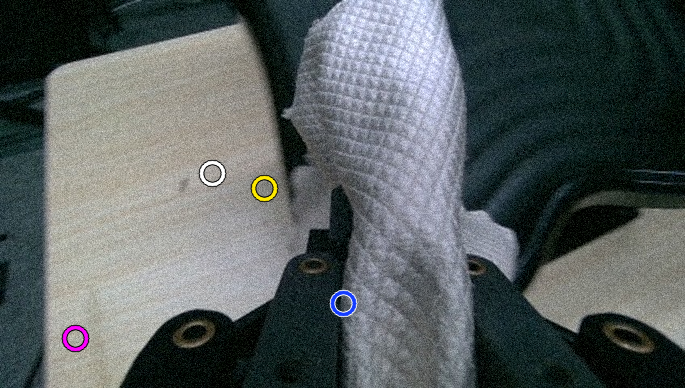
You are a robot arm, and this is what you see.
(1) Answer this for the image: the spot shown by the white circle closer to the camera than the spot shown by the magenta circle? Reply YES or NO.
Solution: NO.
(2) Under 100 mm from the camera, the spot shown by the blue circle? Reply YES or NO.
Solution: YES.
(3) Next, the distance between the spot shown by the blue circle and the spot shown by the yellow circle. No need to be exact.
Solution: It comes to 249 mm.
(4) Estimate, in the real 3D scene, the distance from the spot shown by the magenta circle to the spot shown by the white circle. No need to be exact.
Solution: 156 mm
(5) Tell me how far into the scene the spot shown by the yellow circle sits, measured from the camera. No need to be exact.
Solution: The depth is 308 mm.
